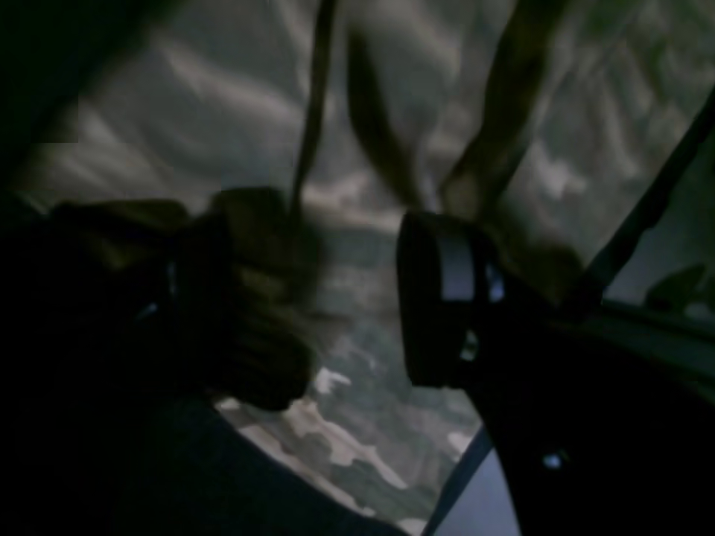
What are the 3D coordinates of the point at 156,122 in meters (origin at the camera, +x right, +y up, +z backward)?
(-0.069, 0.050, -0.134)

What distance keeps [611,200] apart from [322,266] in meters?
0.206

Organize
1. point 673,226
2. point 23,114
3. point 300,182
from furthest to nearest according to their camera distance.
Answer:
1. point 673,226
2. point 300,182
3. point 23,114

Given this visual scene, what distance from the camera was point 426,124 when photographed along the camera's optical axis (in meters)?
0.190

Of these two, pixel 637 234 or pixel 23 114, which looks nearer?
pixel 23 114

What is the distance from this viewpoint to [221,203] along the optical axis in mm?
150

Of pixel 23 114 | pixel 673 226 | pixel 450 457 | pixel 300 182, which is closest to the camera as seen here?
pixel 23 114

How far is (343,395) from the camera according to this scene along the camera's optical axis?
7.54 inches

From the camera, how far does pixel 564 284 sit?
0.875ft

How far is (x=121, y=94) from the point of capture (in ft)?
0.417

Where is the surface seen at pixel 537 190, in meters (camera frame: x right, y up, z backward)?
(0.100, 0.044, -0.236)

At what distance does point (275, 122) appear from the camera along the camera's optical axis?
0.155 m

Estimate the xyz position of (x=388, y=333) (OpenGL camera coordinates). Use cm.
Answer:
(1.5, -3.2, -20.0)

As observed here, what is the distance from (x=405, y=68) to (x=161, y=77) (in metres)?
0.101

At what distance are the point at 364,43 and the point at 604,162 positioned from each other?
178mm

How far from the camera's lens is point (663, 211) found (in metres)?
0.309

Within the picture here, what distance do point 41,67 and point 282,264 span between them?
0.336 ft

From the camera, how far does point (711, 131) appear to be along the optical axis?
0.318m

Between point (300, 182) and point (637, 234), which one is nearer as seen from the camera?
point (300, 182)

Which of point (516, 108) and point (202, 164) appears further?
point (516, 108)

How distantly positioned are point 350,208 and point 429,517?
0.587 feet

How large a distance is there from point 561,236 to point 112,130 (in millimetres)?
242

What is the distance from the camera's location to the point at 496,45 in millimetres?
201
